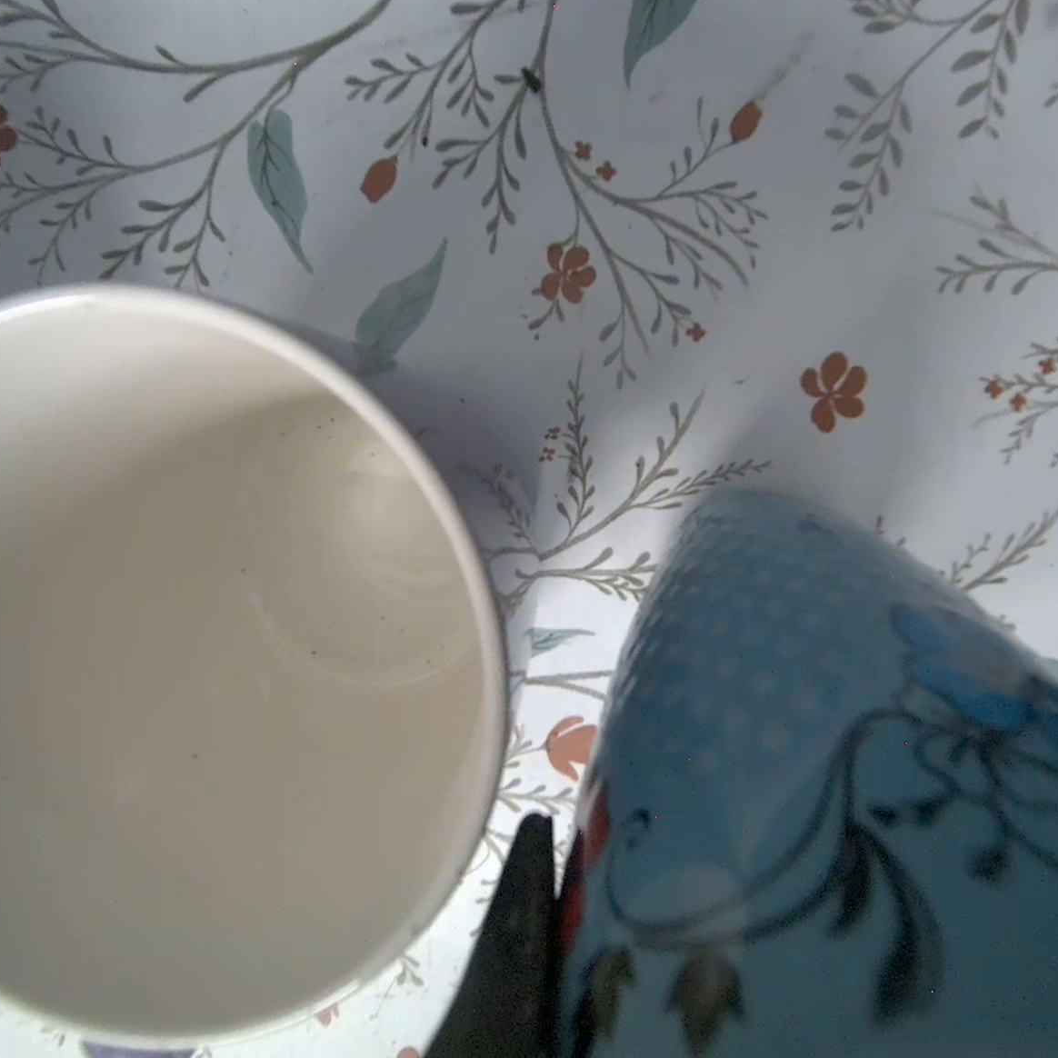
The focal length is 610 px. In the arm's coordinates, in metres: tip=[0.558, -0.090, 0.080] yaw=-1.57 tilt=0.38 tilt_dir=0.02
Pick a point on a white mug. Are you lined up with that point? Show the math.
White mug: at (21, 768)
Going straight down, the gripper lands at: (576, 681)
Error right in the image ≈ -0.080 m
Error up in the image ≈ 0.014 m (measured in the arm's xy plane; from this camera angle, the point appears below the landing spot)
Image right, in the arm's axes = (cos(yaw), sin(yaw)) = (cos(-1.57), sin(-1.57)) = (0.001, -1.000)
Image up, in the arm's axes = (-sin(yaw), cos(yaw)) = (1.000, 0.001)
Move = error right × image right + error up × image up = -0.080 × (0.001, -1.000) + 0.014 × (1.000, 0.001) = (0.014, 0.080) m
Target = tip + move = (0.558, -0.090) + (0.014, 0.080) = (0.572, -0.010) m
Distance to move = √(0.014² + 0.080²) = 0.081 m
Lined up (within 0.02 m)? 0.081 ≥ 0.02, so no
